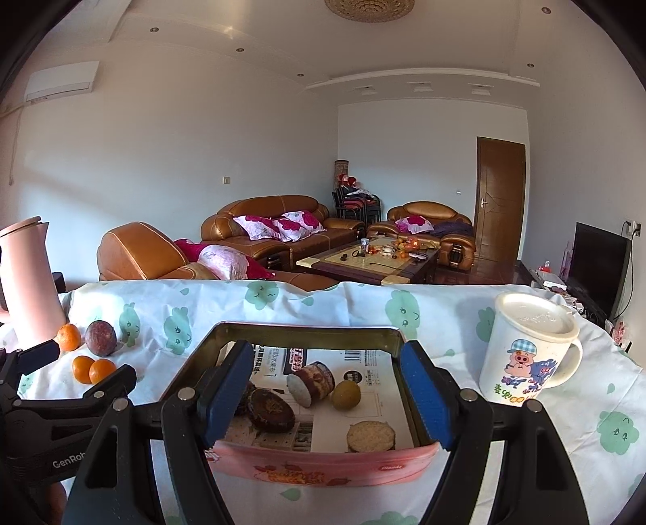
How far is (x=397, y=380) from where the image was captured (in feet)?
0.759

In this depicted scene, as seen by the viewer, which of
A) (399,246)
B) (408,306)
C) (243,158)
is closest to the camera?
(408,306)

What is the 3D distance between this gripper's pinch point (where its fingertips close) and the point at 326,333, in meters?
0.128

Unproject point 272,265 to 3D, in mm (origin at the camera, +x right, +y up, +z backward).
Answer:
(-469, 115, -2146)

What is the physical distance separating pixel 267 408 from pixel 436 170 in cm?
438.0

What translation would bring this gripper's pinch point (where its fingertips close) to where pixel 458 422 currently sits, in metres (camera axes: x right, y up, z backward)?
(0.042, -0.010, 0.067)

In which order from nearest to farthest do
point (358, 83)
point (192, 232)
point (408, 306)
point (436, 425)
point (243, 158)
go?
point (436, 425), point (408, 306), point (192, 232), point (243, 158), point (358, 83)

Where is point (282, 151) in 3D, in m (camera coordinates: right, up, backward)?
(-0.633, 1.837, -3.219)

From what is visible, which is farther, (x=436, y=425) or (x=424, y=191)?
(x=424, y=191)

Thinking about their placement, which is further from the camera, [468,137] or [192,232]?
[468,137]

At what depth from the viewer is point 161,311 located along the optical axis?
0.909 feet

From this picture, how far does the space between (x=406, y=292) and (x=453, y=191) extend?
4.130 metres

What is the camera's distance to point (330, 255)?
1878 millimetres

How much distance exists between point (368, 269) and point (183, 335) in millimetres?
1403

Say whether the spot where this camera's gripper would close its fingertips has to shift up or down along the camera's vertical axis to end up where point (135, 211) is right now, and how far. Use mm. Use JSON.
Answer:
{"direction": "up", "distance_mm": 658}

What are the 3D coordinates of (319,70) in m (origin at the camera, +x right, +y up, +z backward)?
(-0.092, 3.081, -2.712)

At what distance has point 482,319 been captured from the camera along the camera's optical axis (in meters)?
0.268

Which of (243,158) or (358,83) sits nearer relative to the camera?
(243,158)

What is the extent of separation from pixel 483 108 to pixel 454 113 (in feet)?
1.870

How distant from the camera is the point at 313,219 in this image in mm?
3193

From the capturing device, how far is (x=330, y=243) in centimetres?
291.1

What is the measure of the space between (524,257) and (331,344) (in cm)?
438.3

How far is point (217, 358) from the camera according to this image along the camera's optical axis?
0.815 feet

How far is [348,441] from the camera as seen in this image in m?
0.138

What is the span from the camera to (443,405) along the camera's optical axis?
0.067 metres

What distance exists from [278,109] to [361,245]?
2504 mm

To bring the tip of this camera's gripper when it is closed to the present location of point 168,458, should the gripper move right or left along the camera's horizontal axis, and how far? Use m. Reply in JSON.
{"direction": "left", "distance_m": 0.043}
